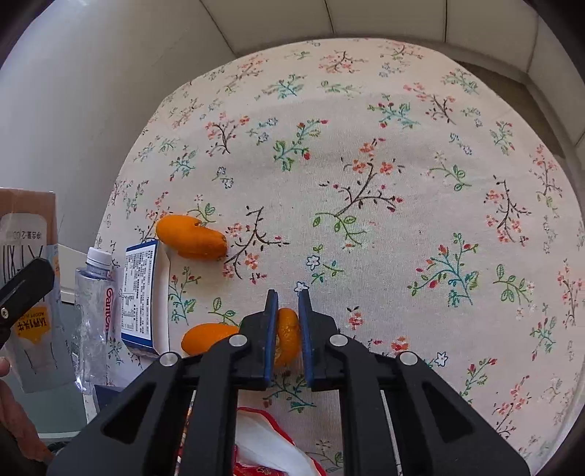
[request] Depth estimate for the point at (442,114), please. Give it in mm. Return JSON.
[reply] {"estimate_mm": 139}
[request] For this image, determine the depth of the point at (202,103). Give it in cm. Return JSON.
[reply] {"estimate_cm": 23.1}
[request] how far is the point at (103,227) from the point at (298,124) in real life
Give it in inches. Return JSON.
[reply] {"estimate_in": 11.4}
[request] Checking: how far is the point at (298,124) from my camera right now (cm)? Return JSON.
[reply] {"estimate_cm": 17.0}
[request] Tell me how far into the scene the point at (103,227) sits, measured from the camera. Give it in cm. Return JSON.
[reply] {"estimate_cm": 23.9}
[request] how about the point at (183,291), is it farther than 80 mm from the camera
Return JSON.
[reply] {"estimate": true}
